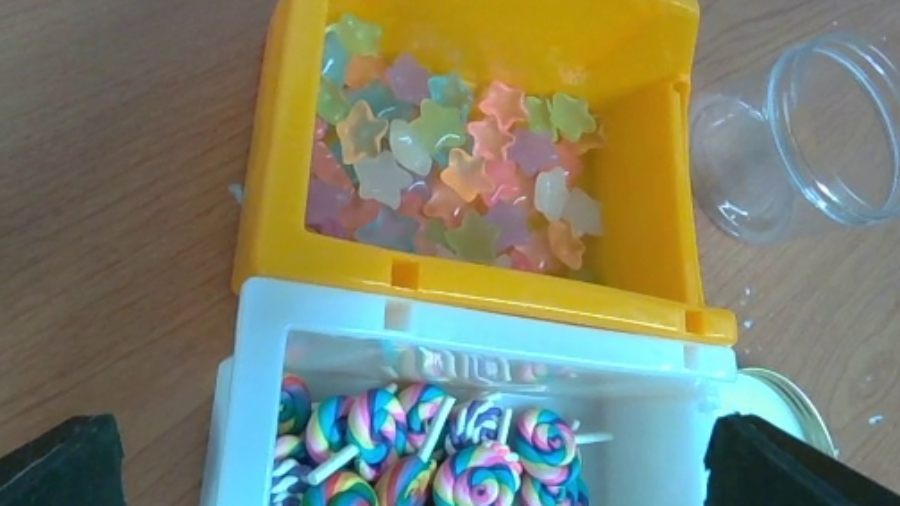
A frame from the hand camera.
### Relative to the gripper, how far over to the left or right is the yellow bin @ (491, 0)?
Right by 0.025 meters.

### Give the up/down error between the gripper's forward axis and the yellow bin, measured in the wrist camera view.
Up by 0.036 meters.

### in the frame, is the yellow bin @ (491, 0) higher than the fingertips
Yes.

